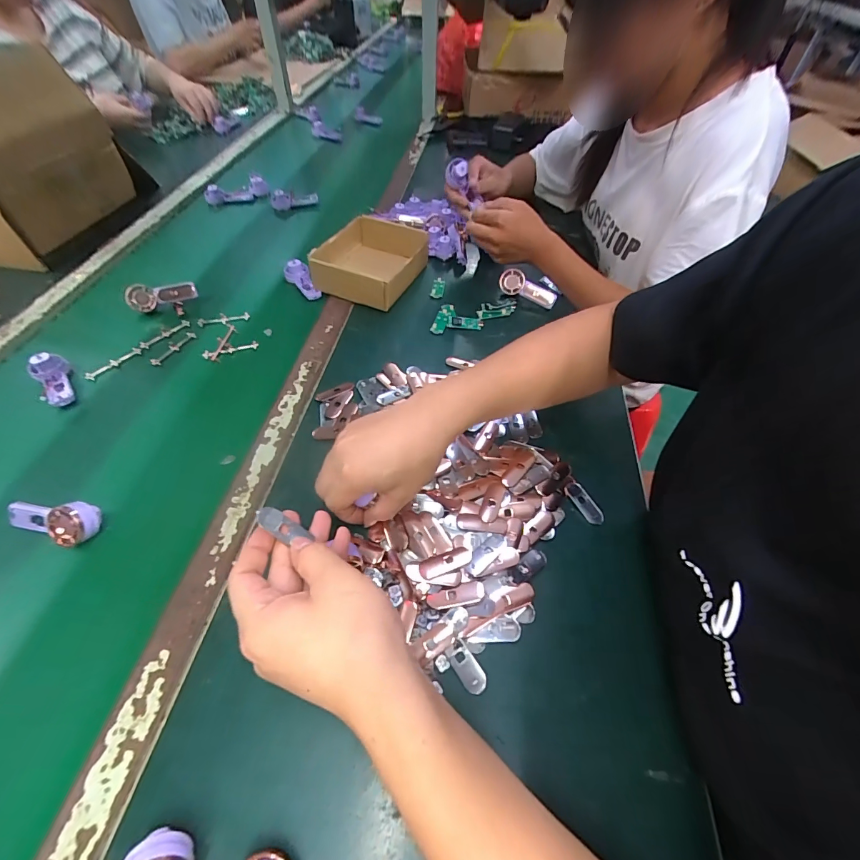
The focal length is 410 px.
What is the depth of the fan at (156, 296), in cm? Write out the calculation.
Edges: (124, 300), (198, 296)
Actual size ~ 11.0 cm
Apparent size = sqrt((198 - 124)**2 + (300 - 296)**2) = 74 px
Depth = focal length * actual size / apparent size = 410 * 11.0 / 74 = 60.9 cm
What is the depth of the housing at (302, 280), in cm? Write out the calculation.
Edges: (290, 259), (311, 301)
Actual size ~ 7.4 cm
Apparent size = sqrt((311 - 290)**2 + (301 - 259)**2) = 47 px
Depth = focal length * actual size / apparent size = 410 * 7.4 / 47 = 64.6 cm
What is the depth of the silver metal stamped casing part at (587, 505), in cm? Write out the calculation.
Edges: (568, 483), (601, 524)
Actual size ~ 5.7 cm
Apparent size = sqrt((601 - 568)**2 + (524 - 483)**2) = 53 px
Depth = focal length * actual size / apparent size = 410 * 5.7 / 53 = 44.1 cm
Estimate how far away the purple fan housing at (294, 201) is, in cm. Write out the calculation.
Edges: (269, 198), (318, 204)
Actual size ~ 9.6 cm
Apparent size = sqrt((318 - 269)**2 + (204 - 198)**2) = 49 px
Depth = focal length * actual size / apparent size = 410 * 9.6 / 49 = 80.3 cm
